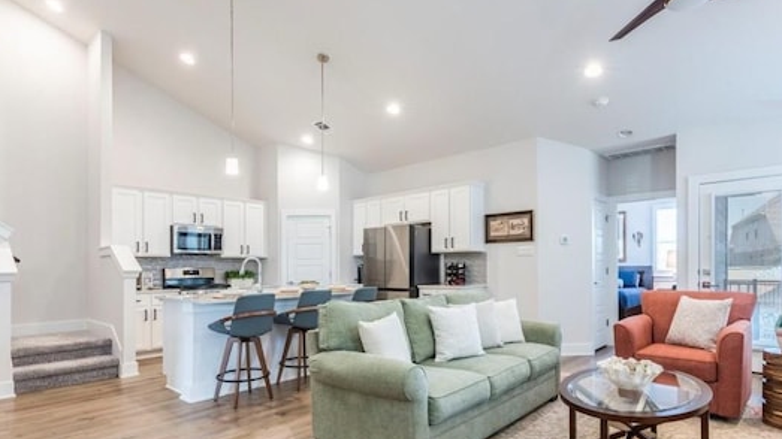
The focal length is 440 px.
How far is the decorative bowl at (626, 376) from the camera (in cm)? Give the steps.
Endpoints: (596, 363), (663, 371)
Actual size ≈ 37.5 cm
Size in pixels = sqrt((663 - 596)^2 + (371 - 363)^2) = 67 px
Depth = focal length * actual size / size in pixels = 440 * 37.5 / 67 = 246.3 cm
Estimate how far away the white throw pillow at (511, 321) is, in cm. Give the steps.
Endpoints: (504, 299), (513, 343)
Actual size ≈ 39.0 cm
Size in pixels = sqrt((513 - 504)^2 + (343 - 299)^2) = 45 px
Depth = focal length * actual size / size in pixels = 440 * 39.0 / 45 = 381.3 cm
